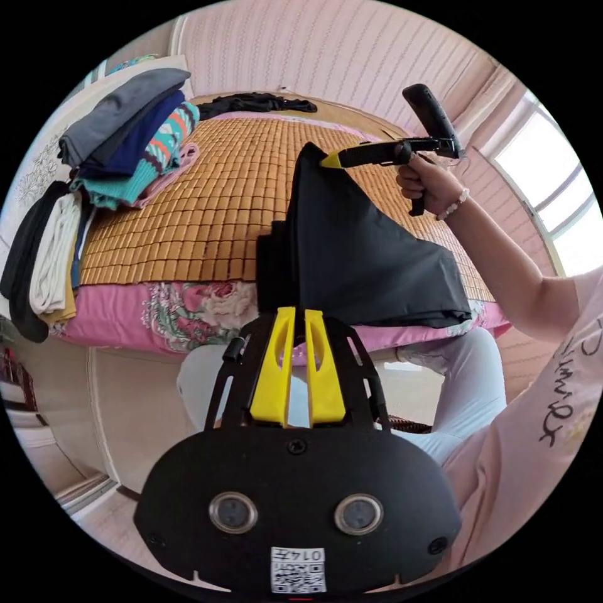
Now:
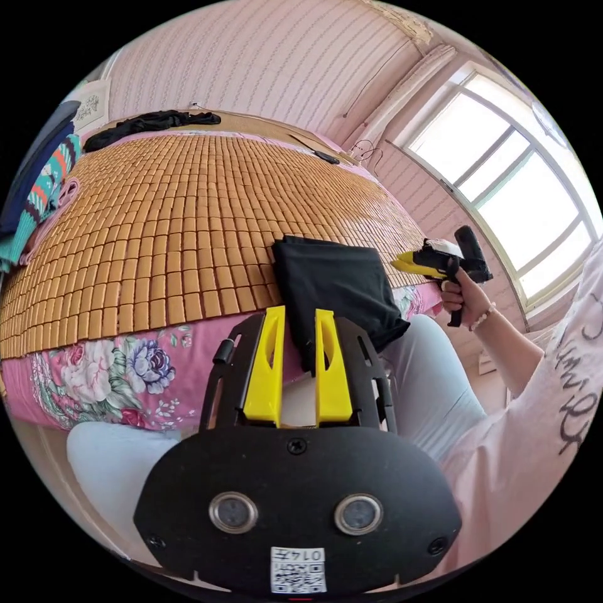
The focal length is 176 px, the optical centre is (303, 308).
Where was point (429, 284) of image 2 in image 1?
[495, 305]
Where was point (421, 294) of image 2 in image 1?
[488, 311]
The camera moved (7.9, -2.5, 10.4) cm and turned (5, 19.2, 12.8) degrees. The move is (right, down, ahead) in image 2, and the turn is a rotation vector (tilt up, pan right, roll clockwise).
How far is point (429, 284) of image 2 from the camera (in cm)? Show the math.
Same point in image 1: (495, 305)
Lens distortion: too large to triangulate
Depth by eye ~ 56.2 cm
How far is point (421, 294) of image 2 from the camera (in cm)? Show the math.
Same point in image 1: (488, 311)
Lens distortion: too large to triangulate
Depth by eye ~ 50.4 cm
